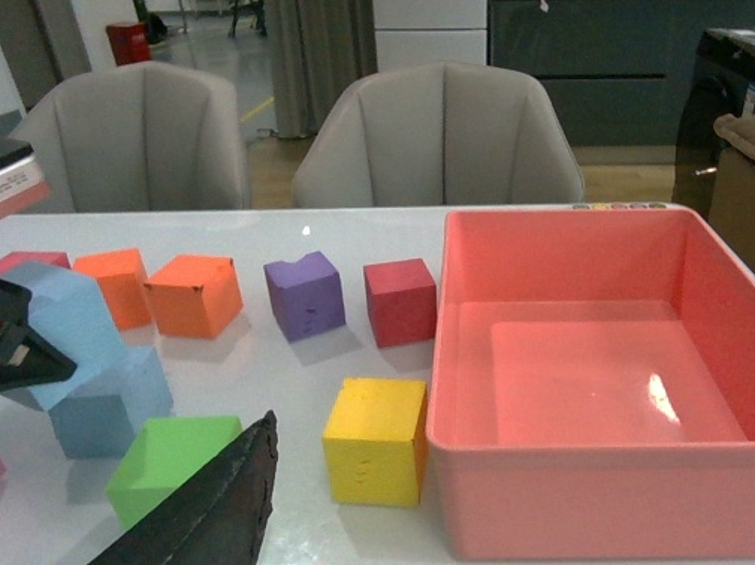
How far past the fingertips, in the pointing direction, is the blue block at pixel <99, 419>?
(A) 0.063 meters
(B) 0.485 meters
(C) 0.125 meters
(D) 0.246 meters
(D)
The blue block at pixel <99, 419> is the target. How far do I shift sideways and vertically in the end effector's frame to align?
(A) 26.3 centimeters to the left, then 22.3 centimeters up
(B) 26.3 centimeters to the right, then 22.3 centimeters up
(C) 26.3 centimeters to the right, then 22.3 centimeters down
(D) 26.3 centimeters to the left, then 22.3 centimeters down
(D)
